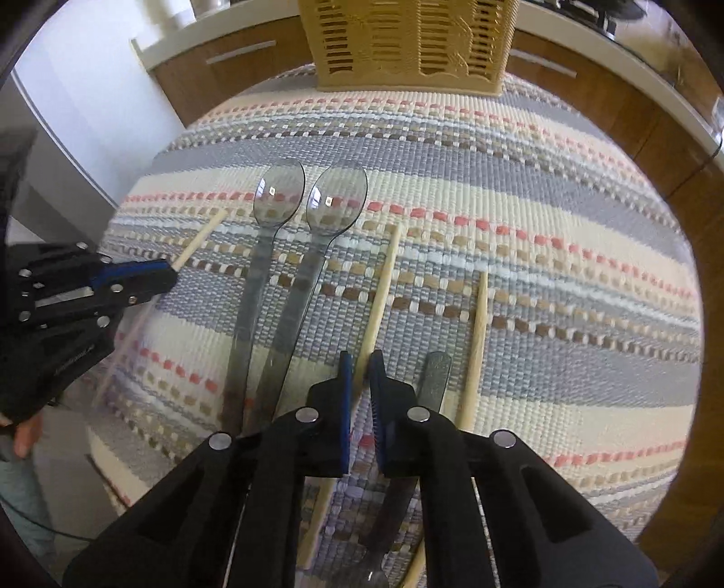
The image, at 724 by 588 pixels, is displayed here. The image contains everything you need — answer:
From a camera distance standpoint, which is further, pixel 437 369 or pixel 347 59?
pixel 347 59

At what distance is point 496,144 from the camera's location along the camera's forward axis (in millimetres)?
173

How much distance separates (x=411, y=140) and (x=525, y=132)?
0.10 meters

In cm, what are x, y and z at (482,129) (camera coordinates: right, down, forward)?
(9.7, -13.2, 18.0)

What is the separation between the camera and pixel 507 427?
0.11 m

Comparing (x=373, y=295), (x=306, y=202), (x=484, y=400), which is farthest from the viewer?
(x=306, y=202)

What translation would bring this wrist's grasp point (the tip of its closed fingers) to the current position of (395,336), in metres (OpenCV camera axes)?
(0.015, -0.016, 0.005)

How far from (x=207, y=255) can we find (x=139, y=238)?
9.8cm

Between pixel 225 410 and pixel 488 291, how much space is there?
0.507 ft

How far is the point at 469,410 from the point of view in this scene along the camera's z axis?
117 mm

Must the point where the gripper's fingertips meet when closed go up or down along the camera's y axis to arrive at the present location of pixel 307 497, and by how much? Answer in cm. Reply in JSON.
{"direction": "down", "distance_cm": 6.4}

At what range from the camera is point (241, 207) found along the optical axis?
175 millimetres

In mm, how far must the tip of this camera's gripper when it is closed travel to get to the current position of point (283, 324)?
48

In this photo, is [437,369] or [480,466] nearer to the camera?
[480,466]

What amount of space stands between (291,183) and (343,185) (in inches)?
1.48

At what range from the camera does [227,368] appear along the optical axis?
5.37 inches

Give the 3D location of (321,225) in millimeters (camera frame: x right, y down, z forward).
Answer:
(-24, -41, 160)

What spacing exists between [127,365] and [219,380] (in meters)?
0.09

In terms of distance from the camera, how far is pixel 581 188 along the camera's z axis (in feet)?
0.50

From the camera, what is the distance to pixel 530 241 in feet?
0.47

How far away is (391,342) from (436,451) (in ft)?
0.24

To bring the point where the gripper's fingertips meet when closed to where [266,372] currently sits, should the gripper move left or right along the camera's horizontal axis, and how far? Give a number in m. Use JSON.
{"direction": "left", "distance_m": 0.050}

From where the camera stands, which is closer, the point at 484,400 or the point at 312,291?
the point at 484,400

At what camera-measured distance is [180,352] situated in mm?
143

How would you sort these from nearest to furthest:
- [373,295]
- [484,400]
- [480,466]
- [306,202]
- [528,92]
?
[480,466] → [484,400] → [373,295] → [306,202] → [528,92]

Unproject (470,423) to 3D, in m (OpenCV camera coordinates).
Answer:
(0.051, 0.061, 0.115)

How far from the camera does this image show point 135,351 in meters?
0.15
